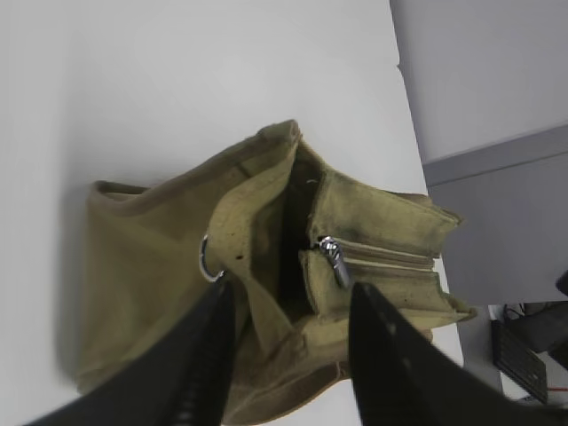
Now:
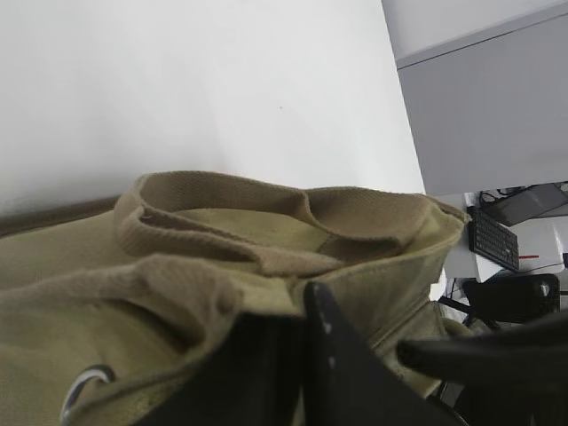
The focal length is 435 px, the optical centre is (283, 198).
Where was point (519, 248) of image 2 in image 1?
[548, 378]
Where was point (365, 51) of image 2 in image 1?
[396, 143]
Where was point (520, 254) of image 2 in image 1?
[549, 385]
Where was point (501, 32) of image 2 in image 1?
[520, 159]
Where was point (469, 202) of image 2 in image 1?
[493, 316]
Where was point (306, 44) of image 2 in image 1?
[351, 127]
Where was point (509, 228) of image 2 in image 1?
[537, 354]
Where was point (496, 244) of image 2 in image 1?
[522, 366]
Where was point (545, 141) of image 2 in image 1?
[565, 259]
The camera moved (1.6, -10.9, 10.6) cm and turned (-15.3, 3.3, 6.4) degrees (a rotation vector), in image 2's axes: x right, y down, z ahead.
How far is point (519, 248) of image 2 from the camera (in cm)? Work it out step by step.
Match in image 1: (548, 378)
Lens distortion: small
Corrected for the turn = (548, 378) rotated by (15.3, -3.3, -6.4) degrees = (511, 224)
Parallax in y = 224 - 248 = -24 px
Pixels from centre = 224 - 198 = 26 px
Depth = (focal length * move down - pixels from centre * move ahead) / parallax = (435 * (-10.9) - 26 * 10.6) / (-24) = (-4741.5 - 275.6) / (-24) = -5017.1 / (-24) = 209.0 cm
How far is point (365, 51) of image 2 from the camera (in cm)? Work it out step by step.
Match in image 1: (396, 143)
Lens distortion: small
Corrected for the turn = (396, 143) rotated by (15.3, -3.3, -6.4) degrees = (363, 7)
Parallax in y = 7 - 51 = -44 px
Pixels from centre = 7 - 198 = -191 px
Depth = (focal length * move down - pixels from centre * move ahead) / parallax = (435 * (-10.9) - (-191) * 10.6) / (-44) = (-4741.5 - (-2024.6)) / (-44) = -2716.9 / (-44) = 61.7 cm
